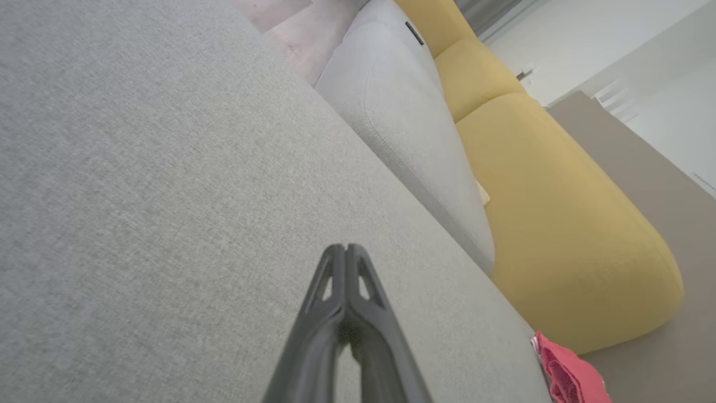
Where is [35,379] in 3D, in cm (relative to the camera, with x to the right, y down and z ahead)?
(-11.3, 6.2, 10.8)

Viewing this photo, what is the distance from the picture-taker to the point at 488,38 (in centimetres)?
328.9

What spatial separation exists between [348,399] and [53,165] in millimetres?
195

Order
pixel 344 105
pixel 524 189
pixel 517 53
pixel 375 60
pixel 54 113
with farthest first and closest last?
pixel 517 53
pixel 524 189
pixel 375 60
pixel 344 105
pixel 54 113

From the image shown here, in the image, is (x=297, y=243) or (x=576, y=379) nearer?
(x=297, y=243)

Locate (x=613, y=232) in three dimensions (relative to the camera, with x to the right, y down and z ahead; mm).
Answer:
(592, 72, 810)

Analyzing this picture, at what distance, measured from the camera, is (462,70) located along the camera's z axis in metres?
2.167

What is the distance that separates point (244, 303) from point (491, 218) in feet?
3.371

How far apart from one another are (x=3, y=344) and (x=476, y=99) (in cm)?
189.0

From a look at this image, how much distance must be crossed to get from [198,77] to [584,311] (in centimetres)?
93.4

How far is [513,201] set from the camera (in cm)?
108.3

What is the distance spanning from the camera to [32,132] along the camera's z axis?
14.5cm

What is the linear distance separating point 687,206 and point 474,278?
0.992 m

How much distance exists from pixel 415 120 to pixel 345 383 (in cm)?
71.8

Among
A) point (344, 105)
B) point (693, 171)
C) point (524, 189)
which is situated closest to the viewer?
point (344, 105)

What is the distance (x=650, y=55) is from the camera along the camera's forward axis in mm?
1712

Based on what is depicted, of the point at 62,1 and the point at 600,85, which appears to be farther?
the point at 600,85

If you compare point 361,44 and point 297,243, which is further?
point 361,44

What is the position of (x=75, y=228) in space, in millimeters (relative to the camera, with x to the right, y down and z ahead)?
(-120, 11, 138)

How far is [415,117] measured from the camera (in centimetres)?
85.4

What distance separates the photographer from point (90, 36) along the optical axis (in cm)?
19.8

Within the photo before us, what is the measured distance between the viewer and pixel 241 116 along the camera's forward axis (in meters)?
0.266

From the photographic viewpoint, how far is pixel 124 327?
0.135 metres
